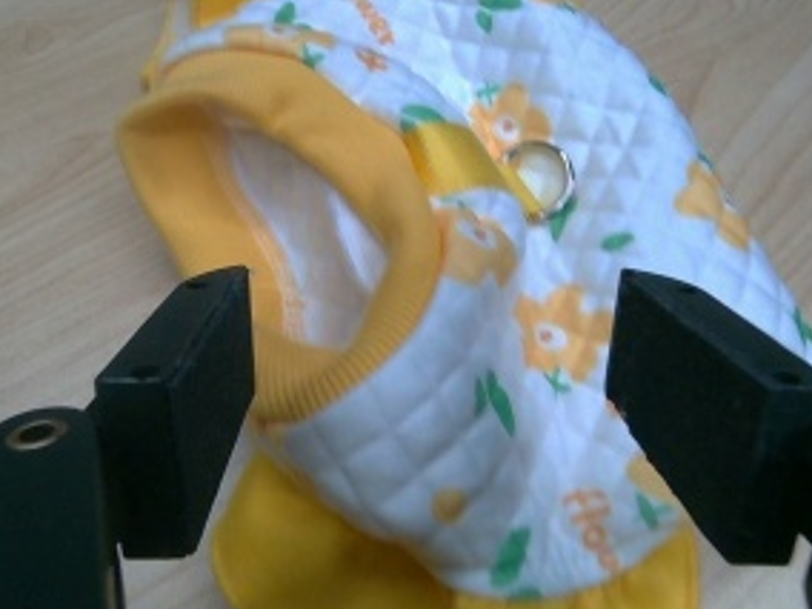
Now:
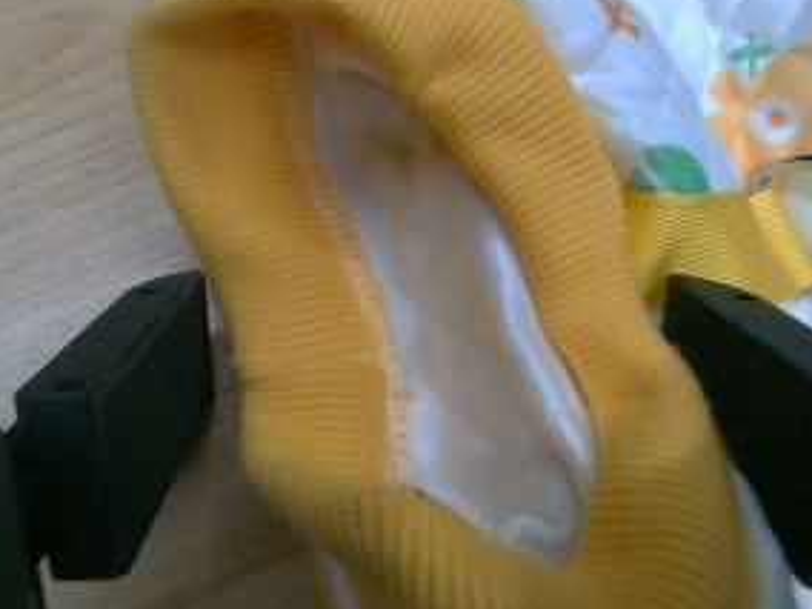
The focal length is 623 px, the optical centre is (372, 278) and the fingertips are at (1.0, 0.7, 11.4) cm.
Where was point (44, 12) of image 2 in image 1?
[69, 137]
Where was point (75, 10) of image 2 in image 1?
[87, 133]
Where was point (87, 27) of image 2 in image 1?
[94, 141]
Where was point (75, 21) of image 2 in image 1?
[87, 139]
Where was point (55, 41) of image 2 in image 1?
[76, 151]
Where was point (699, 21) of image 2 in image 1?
[457, 77]
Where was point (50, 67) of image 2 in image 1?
[74, 166]
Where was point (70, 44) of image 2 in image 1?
[85, 151]
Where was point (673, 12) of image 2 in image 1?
[441, 74]
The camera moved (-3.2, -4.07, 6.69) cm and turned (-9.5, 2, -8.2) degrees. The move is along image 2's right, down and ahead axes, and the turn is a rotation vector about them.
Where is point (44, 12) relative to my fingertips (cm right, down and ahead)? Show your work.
Same point in image 1: (69, 137)
Lens distortion: small
With the camera's turn undone = (69, 137) rotated by (9.5, -2, 8.2) degrees = (55, -28)
Parallax in y = -28 - 12 = -40 px
Pixels from centre = -28 - 278 = -306 px
Depth = (focal length · move down - pixels from centre · move ahead) / parallax = (623 · (-4.07) - (-306) · 6.69) / (-40) = (-2535.61 - (-2047.14)) / (-40) = -488.47 / (-40) = 12.2 cm
Right of the camera = (x - centre x) · depth / focal length = (44 - 372) · 12.2 / 623 = -6.4 cm
Down from the camera = (y - centre y) · depth / focal length = (12 - 278) · 12.2 / 623 = -5.2 cm
From the fingertips = (right, down, depth) - fingertips = (-6.4, -5.2, 12.2) - (1.0, 0.7, 11.4) = (-7.4, -5.9, 0.8) cm
Between the fingers? no
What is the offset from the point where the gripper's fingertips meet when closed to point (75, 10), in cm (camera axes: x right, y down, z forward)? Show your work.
Same point in image 1: (87, 133)
Lens distortion: small
With the camera's turn undone = (87, 133) rotated by (9.5, -2, 8.2) degrees = (75, -30)
Parallax in y = -30 - 10 = -40 px
Pixels from centre = -30 - 278 = -308 px
Depth = (focal length · move down - pixels from centre · move ahead) / parallax = (623 · (-4.07) - (-308) · 6.69) / (-40) = (-2535.61 - (-2060.52)) / (-40) = -475.09 / (-40) = 11.9 cm
Right of the camera = (x - centre x) · depth / focal length = (75 - 372) · 11.9 / 623 = -5.7 cm
Down from the camera = (y - centre y) · depth / focal length = (10 - 278) · 11.9 / 623 = -5.1 cm
From the fingertips = (right, down, depth) - fingertips = (-5.7, -5.1, 11.9) - (1.0, 0.7, 11.4) = (-6.7, -5.8, 0.5) cm
Between the fingers? no
